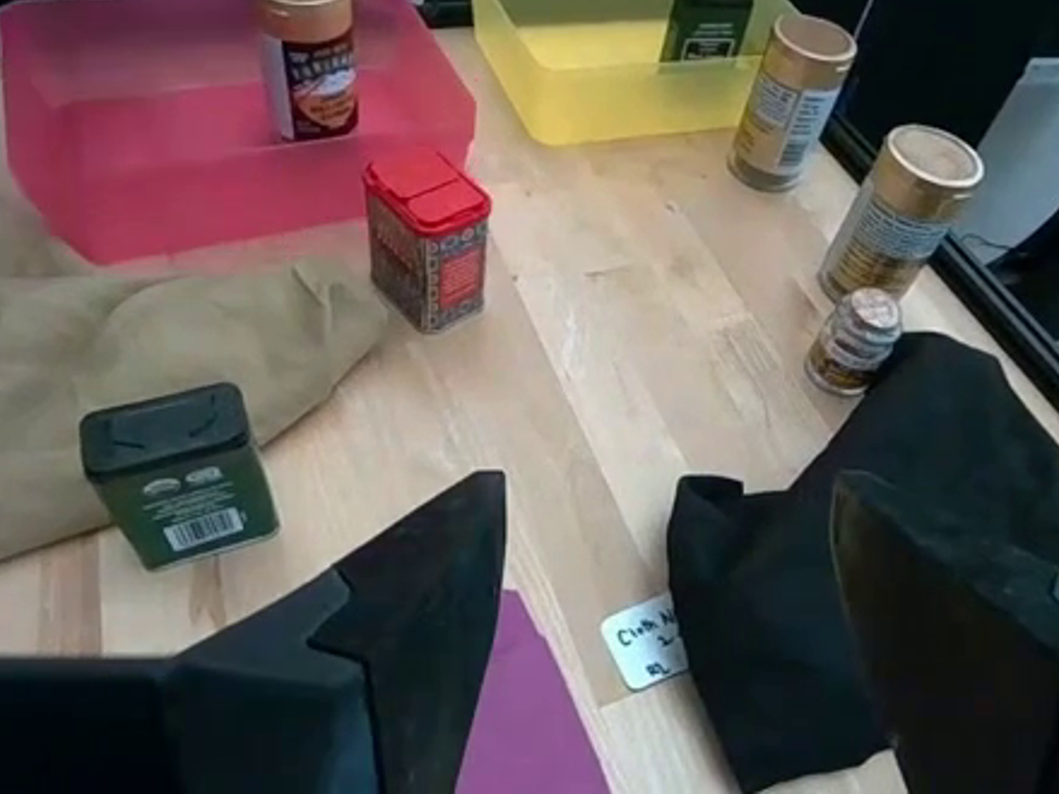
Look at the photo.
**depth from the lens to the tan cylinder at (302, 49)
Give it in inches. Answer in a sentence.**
In camera coordinates, the tan cylinder at (302, 49) has a depth of 18.7 in.

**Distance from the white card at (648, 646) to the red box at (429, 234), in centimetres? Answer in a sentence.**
Taking depth into account, the red box at (429, 234) and the white card at (648, 646) are 22.5 cm apart.

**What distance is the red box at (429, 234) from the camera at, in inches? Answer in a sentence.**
The red box at (429, 234) is at a depth of 15.5 in.

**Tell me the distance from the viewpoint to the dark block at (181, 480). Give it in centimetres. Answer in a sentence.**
The z-distance from the camera to the dark block at (181, 480) is 30.4 cm.

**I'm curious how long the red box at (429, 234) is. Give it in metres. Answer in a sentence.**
From one end to the other, the red box at (429, 234) is roughly 0.101 m.

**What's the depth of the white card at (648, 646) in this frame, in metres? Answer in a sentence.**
The white card at (648, 646) sits 0.356 m from the camera.

